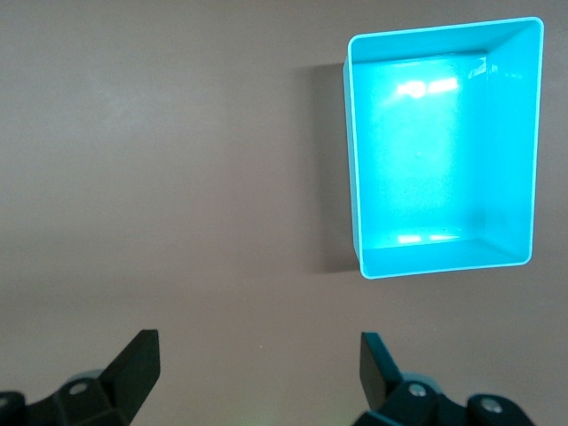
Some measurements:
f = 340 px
Query: Where along the depth axis is the spot at pixel (501, 168), counting from the camera?
(A) 250 millimetres
(B) 2160 millimetres
(C) 1053 millimetres
(D) 513 millimetres
Result: (D)
Query: How far does the spot at pixel (248, 256) lie from the point of view of this shot?
(A) 1253 millimetres
(B) 581 millimetres
Result: (B)
Query: Say how far the spot at pixel (248, 256) is from the spot at pixel (501, 168).
(A) 419 millimetres
(B) 283 millimetres
(C) 191 millimetres
(D) 621 millimetres
Result: (A)
Query: Depth check: which is nearer the camera, the spot at pixel (460, 283) or the spot at pixel (524, 235)?
(A) the spot at pixel (460, 283)
(B) the spot at pixel (524, 235)
Result: (B)
Query: The spot at pixel (317, 189) is how far from the camera?
(A) 559 millimetres
(B) 1919 millimetres
(C) 302 millimetres
(D) 1036 millimetres
Result: (A)
Query: How far into the scene is the spot at pixel (82, 163), counting from the camera?
(A) 962 millimetres
(B) 551 millimetres
Result: (B)
Query: Depth of the spot at pixel (250, 34) from the viewer?
(A) 1032 millimetres
(B) 256 millimetres
(C) 514 millimetres
Result: (C)
Query: From the spot at pixel (317, 189), how far is the spot at pixel (250, 34)?
(A) 411 millimetres
(B) 656 millimetres
(C) 257 millimetres
Result: (C)
